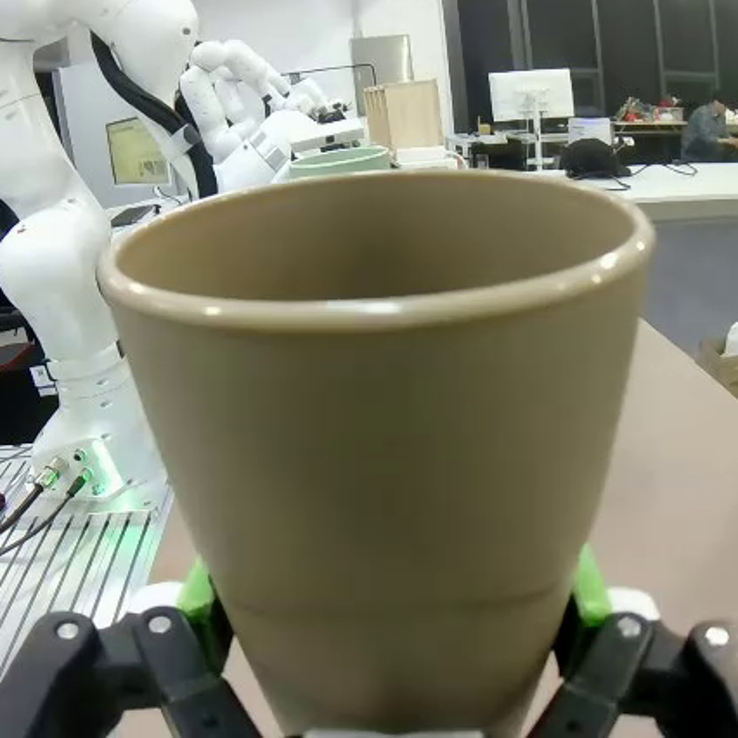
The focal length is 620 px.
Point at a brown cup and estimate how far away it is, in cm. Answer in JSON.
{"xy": [383, 427], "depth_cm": 5.9}
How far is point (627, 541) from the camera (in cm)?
44.4
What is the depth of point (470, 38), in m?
5.706
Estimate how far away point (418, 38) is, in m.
5.556
